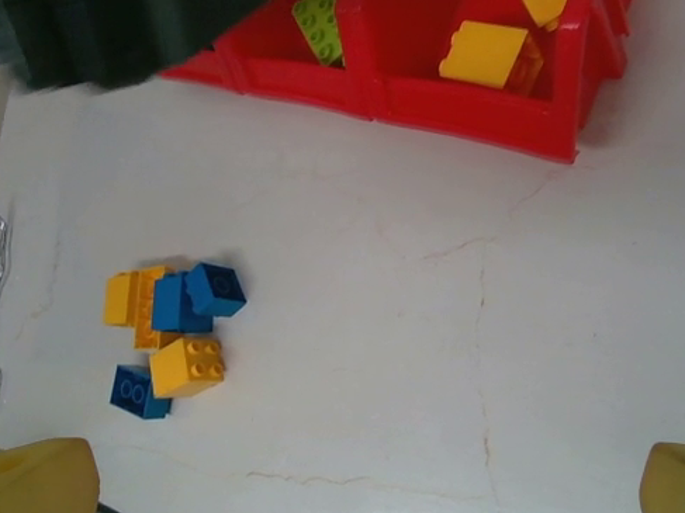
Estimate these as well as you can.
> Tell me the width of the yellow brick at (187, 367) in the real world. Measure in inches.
2.0
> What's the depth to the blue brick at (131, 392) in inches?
16.6
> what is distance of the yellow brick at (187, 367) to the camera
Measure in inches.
14.8
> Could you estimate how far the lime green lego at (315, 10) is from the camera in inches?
14.7
